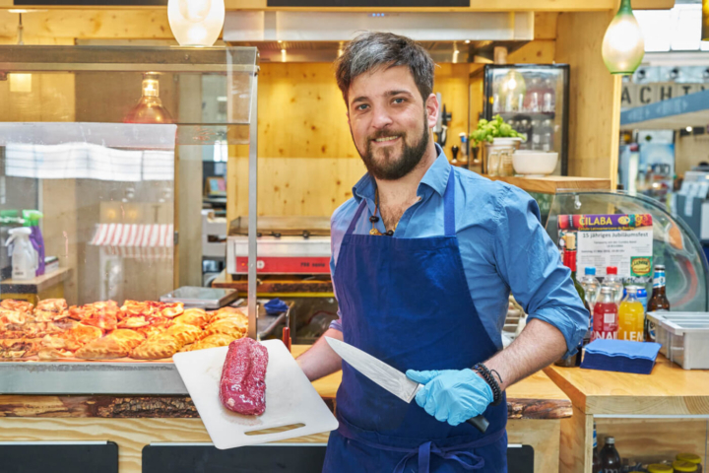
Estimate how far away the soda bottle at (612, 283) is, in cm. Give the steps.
Edge pixels: (606, 266), (618, 304)
Real span ≈ 14.9 cm
Span in the image = √((618 − 606)² + (304 − 266)²) = 40 px
Focal length ≈ 660 px
Depth = focal length × real span / span in the image = 660 × 14.9 / 40 = 245.8 cm
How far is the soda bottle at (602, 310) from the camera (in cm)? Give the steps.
Edge pixels: (607, 286), (604, 339)
Real span ≈ 19.2 cm
Span in the image = √((607 − 604)² + (339 − 286)²) = 53 px
Depth = focal length × real span / span in the image = 660 × 19.2 / 53 = 239.1 cm
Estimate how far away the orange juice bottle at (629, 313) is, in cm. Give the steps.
Edge pixels: (632, 285), (630, 340)
Real span ≈ 20.5 cm
Span in the image = √((632 − 630)² + (340 − 285)²) = 55 px
Depth = focal length × real span / span in the image = 660 × 20.5 / 55 = 246.0 cm
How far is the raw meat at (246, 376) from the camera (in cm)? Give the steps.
Edge pixels: (246, 336), (243, 414)
Real span ≈ 19.3 cm
Span in the image = √((246 − 243)² + (414 − 336)²) = 78 px
Depth = focal length × real span / span in the image = 660 × 19.3 / 78 = 163.3 cm
